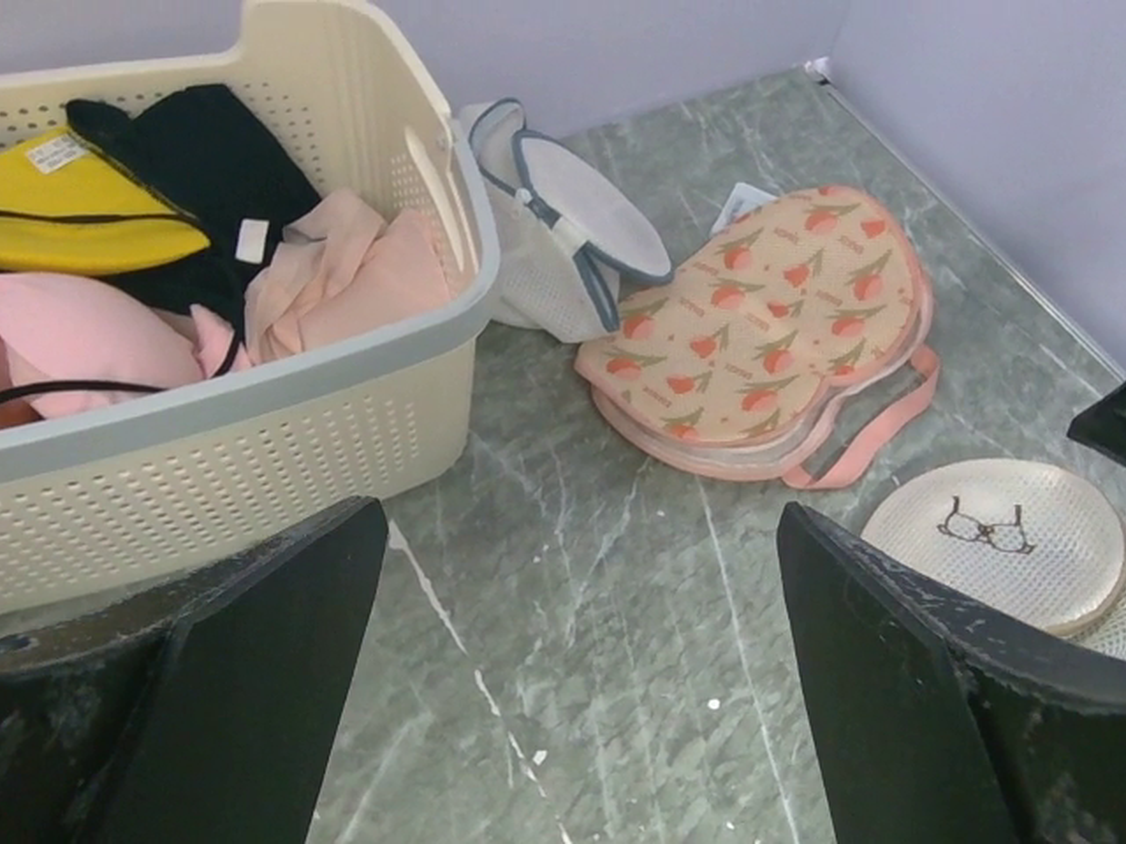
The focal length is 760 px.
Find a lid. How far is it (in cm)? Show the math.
Pixel: (1003, 526)
Edge pixels: (910, 481), (1122, 584)
Size in pixels = sqrt((1122 - 910)^2 + (584 - 481)^2) = 236 px
Real size ≈ 14.0 cm
Depth = focal length * real size / size in pixels = 760 * 14.0 / 236 = 45.1 cm
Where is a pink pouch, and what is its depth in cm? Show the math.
Pixel: (790, 317)
Edge pixels: (700, 250), (859, 474)
Size in pixels = sqrt((859 - 700)^2 + (474 - 250)^2) = 275 px
Real size ≈ 22.2 cm
Depth = focal length * real size / size in pixels = 760 * 22.2 / 275 = 61.4 cm
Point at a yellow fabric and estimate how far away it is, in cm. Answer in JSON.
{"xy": [4, 183], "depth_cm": 42.4}
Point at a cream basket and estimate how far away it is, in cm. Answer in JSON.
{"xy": [39, 514], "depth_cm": 34.8}
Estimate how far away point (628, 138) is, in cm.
72.2
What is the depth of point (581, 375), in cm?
53.7
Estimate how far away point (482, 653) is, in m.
0.470
